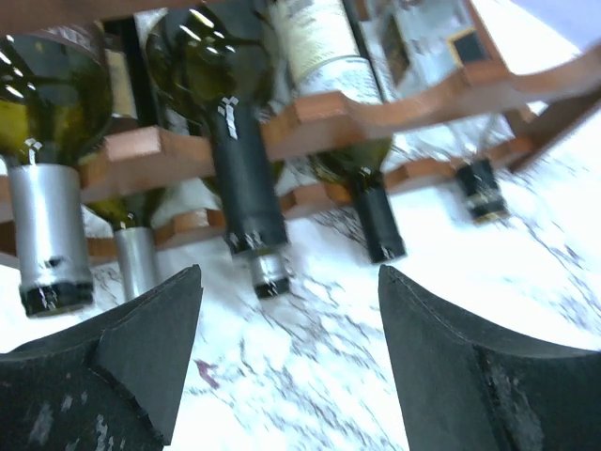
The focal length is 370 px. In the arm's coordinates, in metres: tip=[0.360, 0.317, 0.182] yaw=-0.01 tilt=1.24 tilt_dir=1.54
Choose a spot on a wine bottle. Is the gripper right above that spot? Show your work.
Wine bottle: pixel (246, 169)
Where the gripper would land: (288, 323)
Error right in the picture ≈ -0.020 m
Error up in the picture ≈ 0.054 m
Picture right, in the arm's axes = (cos(yaw), sin(yaw)) = (cos(-0.01), sin(-0.01)) = (1.000, -0.010)
Picture up, in the arm's axes = (-sin(yaw), cos(yaw)) = (0.010, 1.000)
Move = error right * picture right + error up * picture up = -0.020 * (1.000, -0.010) + 0.054 * (0.010, 1.000) = (-0.019, 0.054) m
Target = tip + move = (0.360, 0.317) + (-0.019, 0.054) = (0.341, 0.371) m
Distance to move = sqrt((-0.019)^2 + 0.054^2) = 0.057 m
Lined up (within 0.02 m)? 0.057 >= 0.02, so no
